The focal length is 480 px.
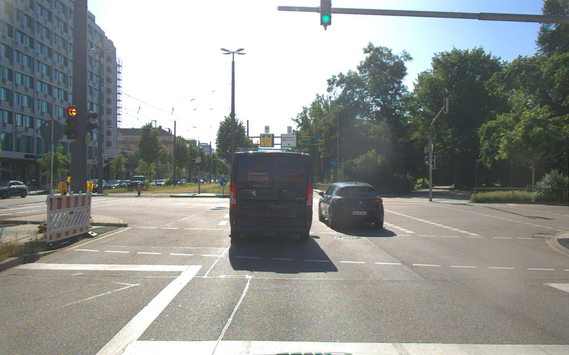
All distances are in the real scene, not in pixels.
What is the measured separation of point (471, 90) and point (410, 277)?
192 ft

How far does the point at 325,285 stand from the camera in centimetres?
703

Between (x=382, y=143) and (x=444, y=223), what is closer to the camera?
(x=444, y=223)

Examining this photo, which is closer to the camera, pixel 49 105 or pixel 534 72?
pixel 534 72

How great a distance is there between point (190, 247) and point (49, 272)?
326 centimetres

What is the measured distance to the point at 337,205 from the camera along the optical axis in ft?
49.2

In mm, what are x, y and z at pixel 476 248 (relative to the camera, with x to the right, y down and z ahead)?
(4396, 1662, 11227)

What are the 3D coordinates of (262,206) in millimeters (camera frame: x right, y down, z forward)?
(-628, 704, 11269)

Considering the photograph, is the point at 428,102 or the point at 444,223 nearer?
the point at 444,223

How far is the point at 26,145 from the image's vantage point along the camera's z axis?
69.1 meters

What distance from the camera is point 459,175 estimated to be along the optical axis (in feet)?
226

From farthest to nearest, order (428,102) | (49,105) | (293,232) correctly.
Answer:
(49,105), (428,102), (293,232)

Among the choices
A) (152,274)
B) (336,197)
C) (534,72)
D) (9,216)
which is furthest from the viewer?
(534,72)

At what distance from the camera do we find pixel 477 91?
60832 mm

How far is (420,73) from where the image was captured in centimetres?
7113

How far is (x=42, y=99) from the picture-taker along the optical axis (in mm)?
74284

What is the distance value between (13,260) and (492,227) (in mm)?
13700

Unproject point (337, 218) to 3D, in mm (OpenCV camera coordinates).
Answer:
(1490, 1315, 14905)

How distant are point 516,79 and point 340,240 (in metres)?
36.8

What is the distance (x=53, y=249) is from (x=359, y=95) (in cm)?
5809

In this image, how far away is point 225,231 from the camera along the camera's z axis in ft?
45.8

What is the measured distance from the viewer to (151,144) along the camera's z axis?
2280 inches

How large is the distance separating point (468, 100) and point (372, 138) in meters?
17.3
